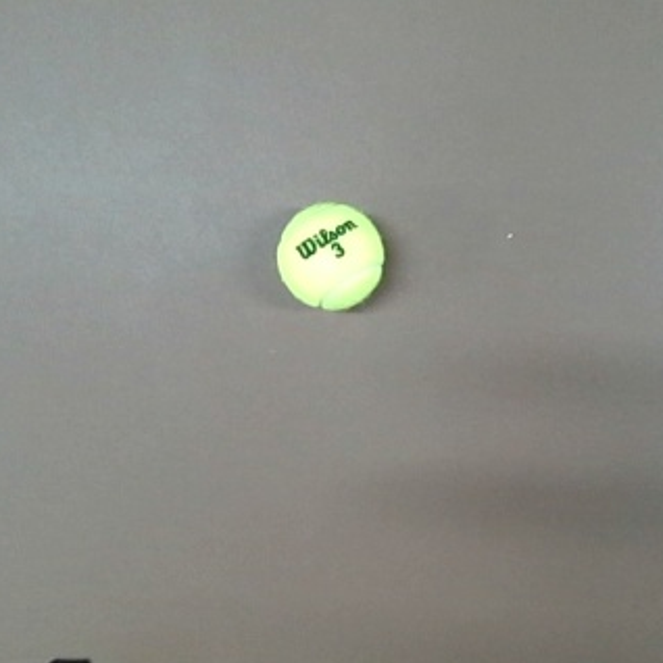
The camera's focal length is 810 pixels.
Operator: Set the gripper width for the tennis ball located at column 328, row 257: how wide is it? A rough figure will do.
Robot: about 7 centimetres
